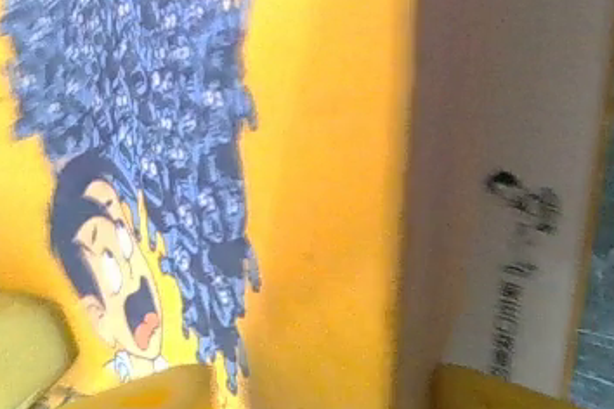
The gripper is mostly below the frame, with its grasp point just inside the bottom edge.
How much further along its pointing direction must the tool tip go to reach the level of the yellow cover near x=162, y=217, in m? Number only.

0.027

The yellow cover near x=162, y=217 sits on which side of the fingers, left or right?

left

